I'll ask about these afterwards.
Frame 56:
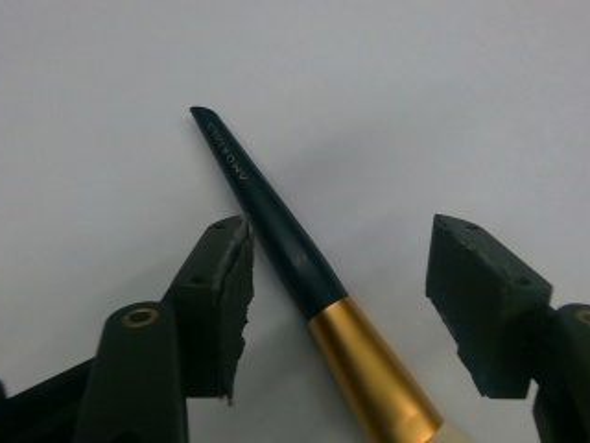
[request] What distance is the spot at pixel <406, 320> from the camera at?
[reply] Its depth is about 14.3 cm.
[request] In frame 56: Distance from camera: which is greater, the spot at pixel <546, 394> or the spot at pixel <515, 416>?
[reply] the spot at pixel <515, 416>
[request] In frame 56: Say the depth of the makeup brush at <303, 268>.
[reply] The makeup brush at <303, 268> sits about 13.6 cm away.
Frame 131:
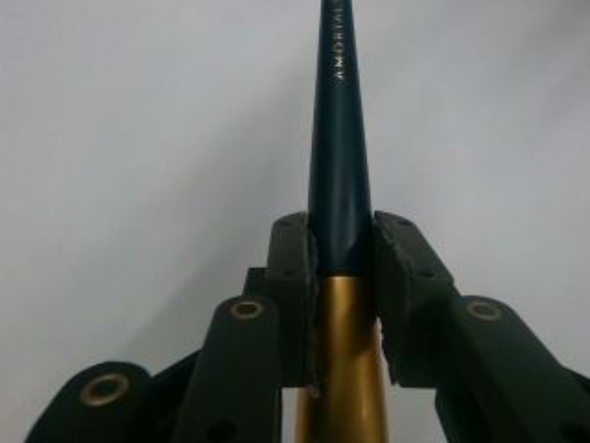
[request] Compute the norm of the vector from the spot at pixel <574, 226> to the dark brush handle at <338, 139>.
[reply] Close to 14.6 cm.
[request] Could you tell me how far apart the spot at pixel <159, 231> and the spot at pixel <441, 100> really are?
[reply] The distance is about 15.1 cm.
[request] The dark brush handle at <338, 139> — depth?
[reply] The camera is 9.2 cm from the dark brush handle at <338, 139>.
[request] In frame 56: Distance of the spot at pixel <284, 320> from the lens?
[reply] Close to 14.5 cm.
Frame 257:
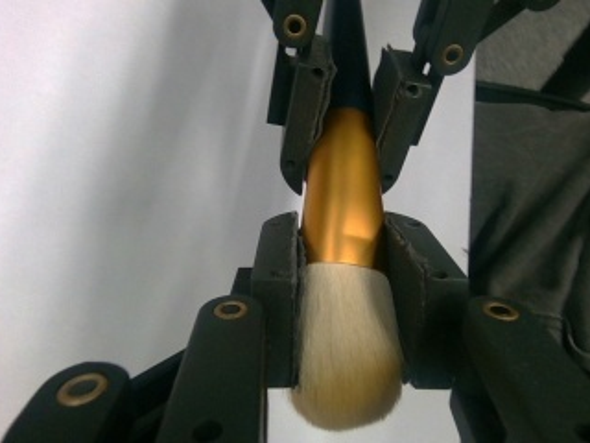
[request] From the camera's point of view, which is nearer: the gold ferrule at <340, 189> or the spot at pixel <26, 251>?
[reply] The closer one is the gold ferrule at <340, 189>.
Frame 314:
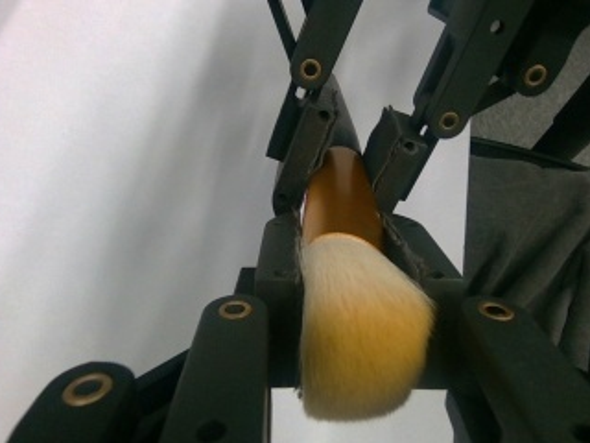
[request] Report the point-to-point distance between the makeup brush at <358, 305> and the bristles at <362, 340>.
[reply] 0.6 cm or so.
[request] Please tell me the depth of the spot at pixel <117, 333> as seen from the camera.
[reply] Estimated at 18.3 cm.
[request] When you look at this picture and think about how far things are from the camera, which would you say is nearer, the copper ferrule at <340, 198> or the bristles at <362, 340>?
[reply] Pretty sure it's the bristles.
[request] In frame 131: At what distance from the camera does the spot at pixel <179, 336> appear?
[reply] Close to 16.9 cm.
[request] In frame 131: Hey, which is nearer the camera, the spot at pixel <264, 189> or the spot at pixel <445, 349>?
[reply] The spot at pixel <445, 349>, by the look of it.
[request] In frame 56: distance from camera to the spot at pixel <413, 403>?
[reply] Around 11.7 cm.
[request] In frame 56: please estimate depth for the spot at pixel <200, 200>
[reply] I'd estimate 16.4 cm.
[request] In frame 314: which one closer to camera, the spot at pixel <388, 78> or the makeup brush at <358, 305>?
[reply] That would be the makeup brush at <358, 305>.
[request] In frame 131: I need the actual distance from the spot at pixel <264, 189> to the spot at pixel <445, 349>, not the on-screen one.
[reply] I'd say 13.4 cm.
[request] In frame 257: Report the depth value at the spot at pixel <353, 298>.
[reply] The spot at pixel <353, 298> sits about 7.2 cm away.
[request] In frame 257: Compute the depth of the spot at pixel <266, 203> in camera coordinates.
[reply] 18.9 cm, roughly.
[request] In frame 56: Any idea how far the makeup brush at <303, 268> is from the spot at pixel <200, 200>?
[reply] ~5.6 cm
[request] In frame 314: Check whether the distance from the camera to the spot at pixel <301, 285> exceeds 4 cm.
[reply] yes
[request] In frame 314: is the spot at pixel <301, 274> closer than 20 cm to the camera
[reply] yes
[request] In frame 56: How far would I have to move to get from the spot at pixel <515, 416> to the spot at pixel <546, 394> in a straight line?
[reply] roughly 8.0 cm
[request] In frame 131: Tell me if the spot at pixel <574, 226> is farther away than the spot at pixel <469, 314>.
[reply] yes
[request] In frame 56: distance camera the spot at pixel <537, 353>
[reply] The spot at pixel <537, 353> sits about 7.0 cm away.
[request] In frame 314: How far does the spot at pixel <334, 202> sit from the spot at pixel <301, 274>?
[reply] Roughly 2.2 cm in a straight line.
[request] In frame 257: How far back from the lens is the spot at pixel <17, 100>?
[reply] The depth is 19.0 cm.
